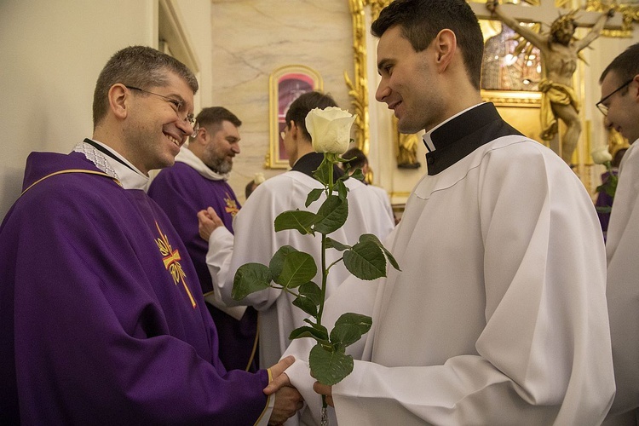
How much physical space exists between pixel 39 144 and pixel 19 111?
212 millimetres

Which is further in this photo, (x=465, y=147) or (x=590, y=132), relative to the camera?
(x=590, y=132)

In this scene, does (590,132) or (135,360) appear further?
(590,132)

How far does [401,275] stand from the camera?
163cm

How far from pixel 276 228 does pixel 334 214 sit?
0.44 feet

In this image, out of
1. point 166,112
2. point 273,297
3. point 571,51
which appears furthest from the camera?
point 571,51

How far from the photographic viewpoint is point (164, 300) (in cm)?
197

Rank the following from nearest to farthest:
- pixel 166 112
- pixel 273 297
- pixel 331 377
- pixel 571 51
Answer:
pixel 331 377 → pixel 166 112 → pixel 273 297 → pixel 571 51

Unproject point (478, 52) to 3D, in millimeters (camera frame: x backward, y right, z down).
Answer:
(-1730, 466, -471)

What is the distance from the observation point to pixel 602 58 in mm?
8969

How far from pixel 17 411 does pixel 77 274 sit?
0.43 meters

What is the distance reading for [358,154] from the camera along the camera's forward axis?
16.6 ft

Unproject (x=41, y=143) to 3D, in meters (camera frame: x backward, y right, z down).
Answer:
(-2.18, -1.03, -0.26)

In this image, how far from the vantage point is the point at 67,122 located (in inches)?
97.6

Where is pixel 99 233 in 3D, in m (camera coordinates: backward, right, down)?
(-1.68, -0.63, 0.06)

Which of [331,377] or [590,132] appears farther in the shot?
[590,132]

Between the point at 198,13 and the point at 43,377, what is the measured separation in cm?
625

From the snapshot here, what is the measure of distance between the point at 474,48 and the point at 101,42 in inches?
77.8

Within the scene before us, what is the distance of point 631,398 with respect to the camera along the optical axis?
1818 millimetres

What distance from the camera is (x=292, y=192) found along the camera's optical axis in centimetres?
280

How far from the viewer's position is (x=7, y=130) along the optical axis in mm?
1881

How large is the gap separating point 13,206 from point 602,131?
8961 millimetres

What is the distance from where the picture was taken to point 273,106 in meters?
8.16
